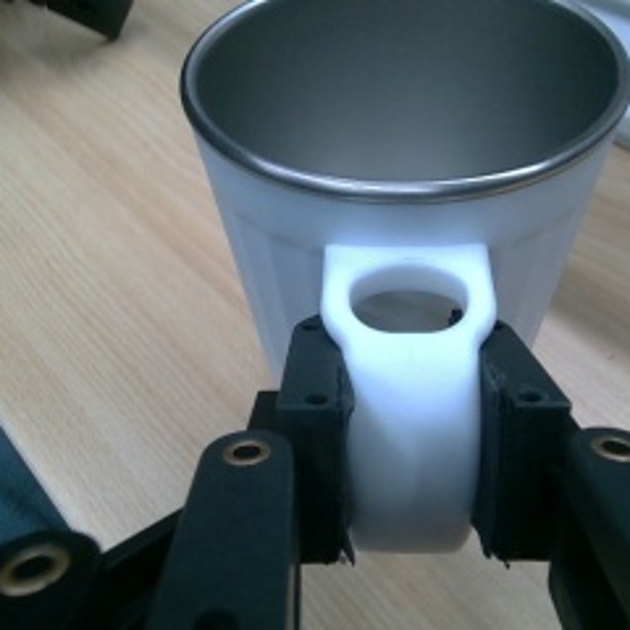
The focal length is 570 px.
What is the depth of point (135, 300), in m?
0.210
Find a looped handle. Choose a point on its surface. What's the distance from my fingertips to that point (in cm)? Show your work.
Where the fingertips would meet: at (395, 347), depth ≈ 11.2 cm
Looped handle: at (410, 368), depth ≈ 8.1 cm
Ahead = object depth − fingertip depth = 8.1 − 11.2 = -3.1 cm
Right of the fingertips ≈ 0.0 cm
Down from the fingertips ≈ 0.1 cm
Straight-line distance = √(ahead² + right² + down²) = √((-3.1)² + 0.0² + 0.1²) = 3.1 cm
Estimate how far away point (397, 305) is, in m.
0.108
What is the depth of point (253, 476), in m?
0.064
